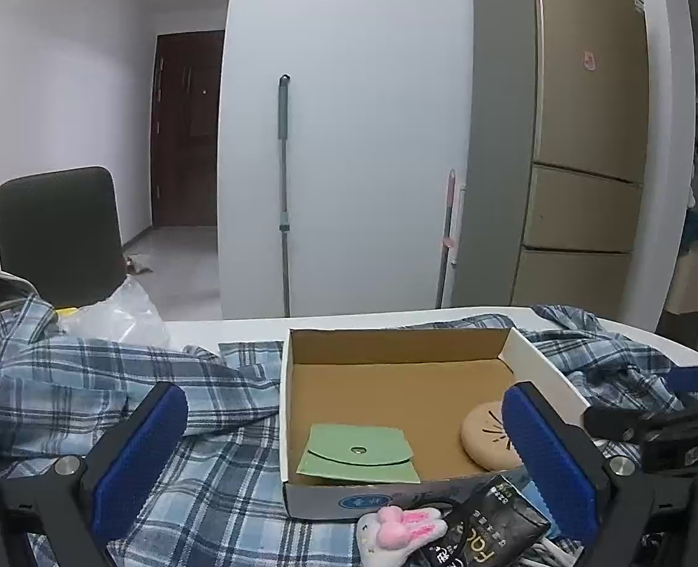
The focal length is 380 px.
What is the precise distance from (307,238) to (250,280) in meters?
0.281

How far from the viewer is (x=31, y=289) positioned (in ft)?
1.180

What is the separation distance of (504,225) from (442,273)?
0.845ft

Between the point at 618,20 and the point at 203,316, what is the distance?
2.434m

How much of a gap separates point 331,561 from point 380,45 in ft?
4.817

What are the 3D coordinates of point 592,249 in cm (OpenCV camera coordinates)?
(80.6, -10.7, 106.9)

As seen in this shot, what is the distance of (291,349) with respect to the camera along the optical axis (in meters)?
0.341

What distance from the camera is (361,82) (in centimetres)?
124.9

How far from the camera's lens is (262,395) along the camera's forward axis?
0.315 m

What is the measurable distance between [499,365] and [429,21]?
1366mm

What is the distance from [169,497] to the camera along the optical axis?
196 millimetres

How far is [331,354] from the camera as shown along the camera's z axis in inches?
14.37

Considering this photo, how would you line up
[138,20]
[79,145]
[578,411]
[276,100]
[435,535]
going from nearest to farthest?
[435,535] < [578,411] < [276,100] < [79,145] < [138,20]

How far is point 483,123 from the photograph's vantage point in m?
1.230

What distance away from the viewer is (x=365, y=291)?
152.9 cm

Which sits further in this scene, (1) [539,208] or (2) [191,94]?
(2) [191,94]

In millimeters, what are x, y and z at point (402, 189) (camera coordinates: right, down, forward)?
(206, -359, 1411)

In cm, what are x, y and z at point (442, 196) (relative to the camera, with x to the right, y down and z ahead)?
(37.2, -34.2, 144.5)

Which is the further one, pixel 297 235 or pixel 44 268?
pixel 297 235

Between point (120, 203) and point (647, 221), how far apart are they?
3.736 meters

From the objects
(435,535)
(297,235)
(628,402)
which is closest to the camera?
(435,535)

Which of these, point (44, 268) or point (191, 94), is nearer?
point (44, 268)

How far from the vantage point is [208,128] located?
349.6cm
